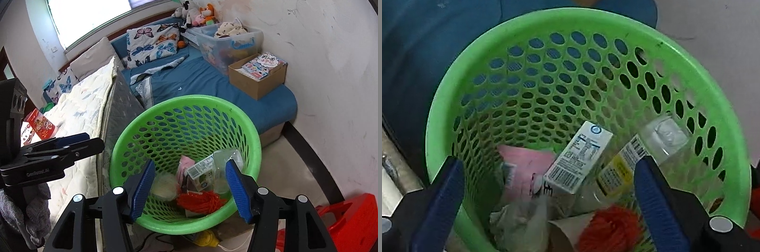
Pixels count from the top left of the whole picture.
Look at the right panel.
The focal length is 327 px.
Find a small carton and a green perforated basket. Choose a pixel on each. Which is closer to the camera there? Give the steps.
Small carton: at (580, 157), depth: about 37.6 cm
Green perforated basket: at (494, 58), depth: about 27.9 cm
Comparison: 27.9 < 37.6
Closer to the camera: green perforated basket
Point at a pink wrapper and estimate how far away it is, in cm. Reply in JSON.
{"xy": [523, 159], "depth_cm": 37.6}
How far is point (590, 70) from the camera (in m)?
0.361
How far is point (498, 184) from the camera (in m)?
0.393
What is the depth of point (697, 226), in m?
0.075
